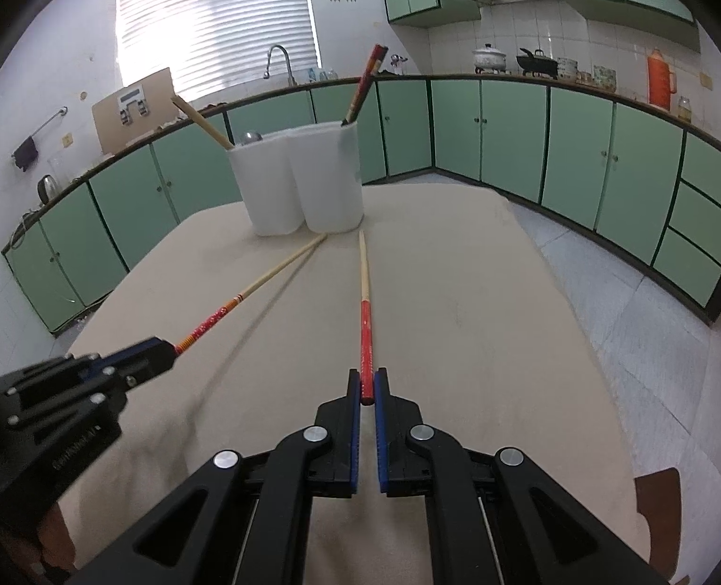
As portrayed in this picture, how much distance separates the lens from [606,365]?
622mm

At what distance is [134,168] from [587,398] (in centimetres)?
178.6

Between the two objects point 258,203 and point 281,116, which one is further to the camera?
point 281,116

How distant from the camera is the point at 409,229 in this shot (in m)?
0.313

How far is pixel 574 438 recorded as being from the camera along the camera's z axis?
113 millimetres

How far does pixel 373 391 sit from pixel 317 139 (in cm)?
24.3

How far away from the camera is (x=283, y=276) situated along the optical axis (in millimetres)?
272

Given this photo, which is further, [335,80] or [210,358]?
[335,80]

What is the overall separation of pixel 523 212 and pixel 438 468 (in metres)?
1.690

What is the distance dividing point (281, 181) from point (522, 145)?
1.531m

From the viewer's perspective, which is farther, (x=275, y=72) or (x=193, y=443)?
(x=275, y=72)

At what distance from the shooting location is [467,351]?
176 mm

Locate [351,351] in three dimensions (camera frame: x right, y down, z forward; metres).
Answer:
(-0.006, 0.039, 0.191)

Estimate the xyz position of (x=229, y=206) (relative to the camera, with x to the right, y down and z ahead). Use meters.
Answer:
(-0.241, -0.159, 0.480)

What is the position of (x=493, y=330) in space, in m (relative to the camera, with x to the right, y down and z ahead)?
(0.092, 0.026, 0.185)

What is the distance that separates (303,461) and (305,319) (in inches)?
6.36

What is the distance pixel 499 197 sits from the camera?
1.211 feet

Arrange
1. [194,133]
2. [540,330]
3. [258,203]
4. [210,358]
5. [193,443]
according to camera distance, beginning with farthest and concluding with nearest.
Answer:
[194,133], [258,203], [210,358], [540,330], [193,443]

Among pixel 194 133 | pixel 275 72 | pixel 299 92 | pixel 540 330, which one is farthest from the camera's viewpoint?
pixel 275 72

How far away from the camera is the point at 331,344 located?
197mm

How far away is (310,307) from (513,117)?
1.637m

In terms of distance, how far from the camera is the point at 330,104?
1415mm

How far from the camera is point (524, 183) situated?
1374 millimetres
